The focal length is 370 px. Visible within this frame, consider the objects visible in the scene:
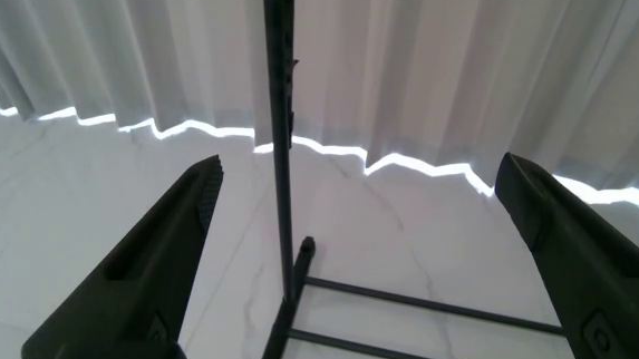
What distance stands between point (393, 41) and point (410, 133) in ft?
1.07

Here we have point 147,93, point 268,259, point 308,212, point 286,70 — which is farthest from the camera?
point 147,93

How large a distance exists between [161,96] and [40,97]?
48.9 centimetres

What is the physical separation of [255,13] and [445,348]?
3.253 feet

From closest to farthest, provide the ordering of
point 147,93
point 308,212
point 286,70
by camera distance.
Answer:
point 286,70 → point 308,212 → point 147,93

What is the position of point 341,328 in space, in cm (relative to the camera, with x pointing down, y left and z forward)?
(33.6, -5.1, 81.8)

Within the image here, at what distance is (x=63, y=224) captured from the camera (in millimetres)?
1021

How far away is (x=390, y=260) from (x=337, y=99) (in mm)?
549

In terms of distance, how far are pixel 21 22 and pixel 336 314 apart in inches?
54.92

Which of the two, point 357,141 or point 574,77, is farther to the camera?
point 357,141

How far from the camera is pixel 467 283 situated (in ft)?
3.01

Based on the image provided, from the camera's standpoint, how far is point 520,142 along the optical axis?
1130 mm

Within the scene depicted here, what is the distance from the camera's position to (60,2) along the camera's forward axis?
1.17 meters

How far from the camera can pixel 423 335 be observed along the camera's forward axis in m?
0.81

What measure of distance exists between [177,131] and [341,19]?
733 millimetres

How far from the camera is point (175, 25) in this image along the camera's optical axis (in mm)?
1182

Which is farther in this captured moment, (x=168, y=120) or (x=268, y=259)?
(x=168, y=120)

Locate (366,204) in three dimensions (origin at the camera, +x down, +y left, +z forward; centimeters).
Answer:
(7.9, -14.6, 112.8)

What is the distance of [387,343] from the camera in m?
0.79

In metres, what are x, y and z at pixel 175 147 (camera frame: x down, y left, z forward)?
(-0.113, 0.511, 1.306)

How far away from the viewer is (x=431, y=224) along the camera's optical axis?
1.07 meters

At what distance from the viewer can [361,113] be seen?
1.21 metres

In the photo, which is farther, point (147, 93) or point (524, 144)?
point (147, 93)
